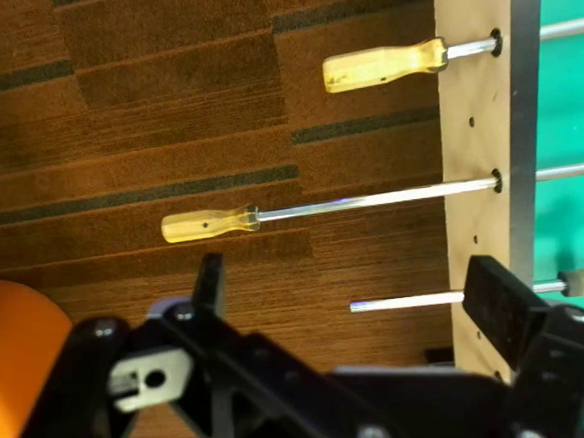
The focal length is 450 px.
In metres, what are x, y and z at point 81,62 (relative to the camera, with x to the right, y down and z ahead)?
(-0.634, -0.470, 1.301)

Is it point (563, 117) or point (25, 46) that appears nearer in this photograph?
point (563, 117)

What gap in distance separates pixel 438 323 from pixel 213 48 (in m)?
1.184

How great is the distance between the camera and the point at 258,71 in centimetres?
128.6

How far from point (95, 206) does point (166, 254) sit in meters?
0.296

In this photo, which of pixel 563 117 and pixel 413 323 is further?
pixel 413 323

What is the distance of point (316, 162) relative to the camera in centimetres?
139.1

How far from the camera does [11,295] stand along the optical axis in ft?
5.293

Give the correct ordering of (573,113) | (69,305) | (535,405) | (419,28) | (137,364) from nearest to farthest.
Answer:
(535,405), (137,364), (573,113), (419,28), (69,305)

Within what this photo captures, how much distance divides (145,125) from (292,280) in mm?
717

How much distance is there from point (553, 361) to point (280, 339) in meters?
1.650

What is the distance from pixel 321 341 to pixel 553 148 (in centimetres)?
124.3

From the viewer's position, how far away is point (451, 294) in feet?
1.902

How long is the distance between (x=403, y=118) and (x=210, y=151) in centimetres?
59.0

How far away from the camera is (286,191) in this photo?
143.8 cm

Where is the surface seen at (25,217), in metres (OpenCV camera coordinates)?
(-0.954, -0.005, 1.534)

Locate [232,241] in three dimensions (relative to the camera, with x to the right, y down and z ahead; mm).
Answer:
(-207, 77, 1525)

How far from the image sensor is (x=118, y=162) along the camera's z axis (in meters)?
1.429

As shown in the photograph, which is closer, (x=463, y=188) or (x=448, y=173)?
(x=463, y=188)

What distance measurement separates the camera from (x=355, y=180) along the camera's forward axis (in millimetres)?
1409

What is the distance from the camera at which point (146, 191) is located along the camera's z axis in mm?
1467

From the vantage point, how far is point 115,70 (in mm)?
1305

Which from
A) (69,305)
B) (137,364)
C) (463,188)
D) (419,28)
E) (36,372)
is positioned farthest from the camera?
(69,305)
